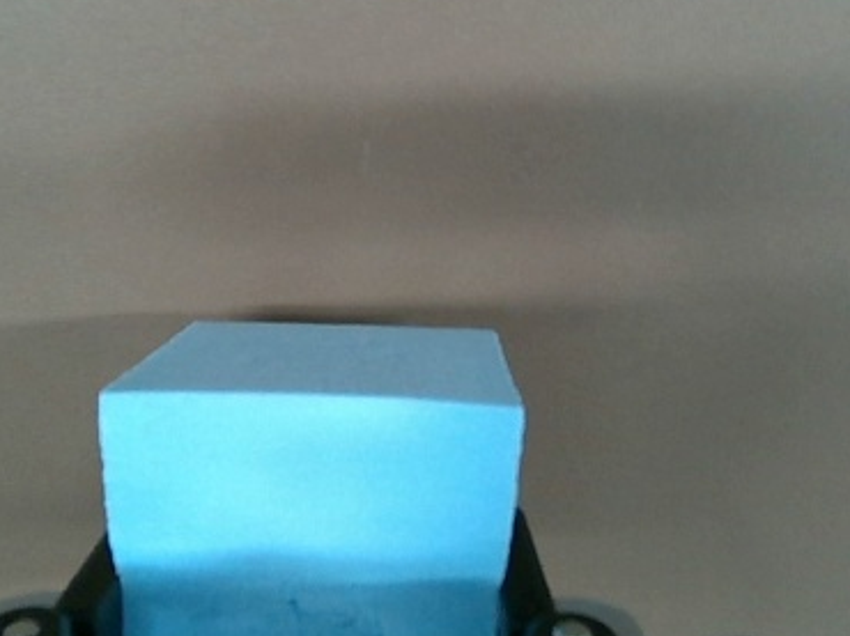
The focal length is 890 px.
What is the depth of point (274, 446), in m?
0.126
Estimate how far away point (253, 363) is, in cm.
14.5
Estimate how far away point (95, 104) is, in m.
0.190
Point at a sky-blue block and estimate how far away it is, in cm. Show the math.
Pixel: (313, 481)
Endpoints: (113, 548), (506, 548)
Size in pixels = 506 − 113 = 393 px
Physical size ≈ 5.8 cm
Distance from the camera = focal length × physical size ÷ size in pixels = 890 × 5.8 ÷ 393 = 13.1 cm
